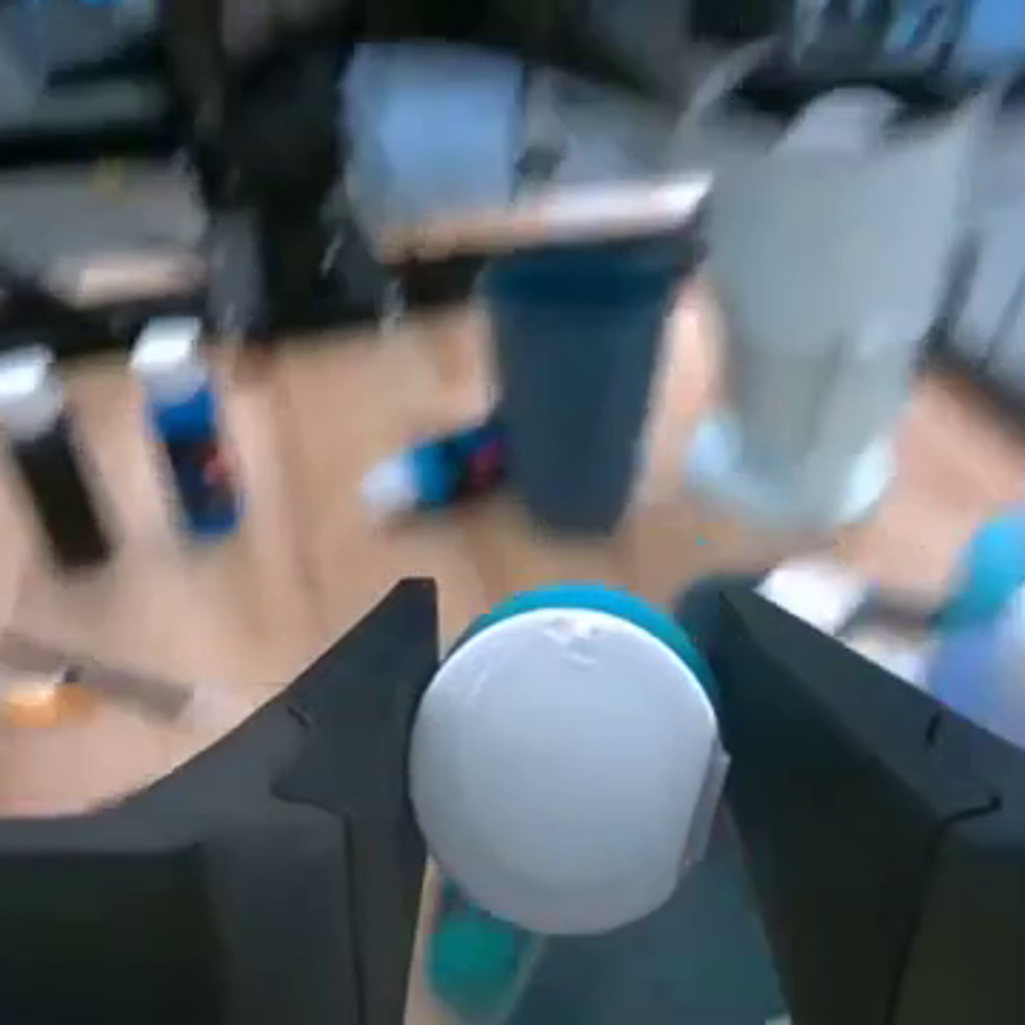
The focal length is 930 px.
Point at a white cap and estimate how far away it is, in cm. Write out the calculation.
Location: (561, 746)
Opposite edges: (518, 924), (609, 615)
Apparent size = sqrt((609 - 518)^2 + (924 - 615)^2) = 322 px
Actual size: about 2.9 cm
Depth = focal length * actual size / apparent size = 930 * 2.9 / 322 = 8.4 cm
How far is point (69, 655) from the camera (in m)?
0.397
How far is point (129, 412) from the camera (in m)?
0.557
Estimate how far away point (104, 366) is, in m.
0.604
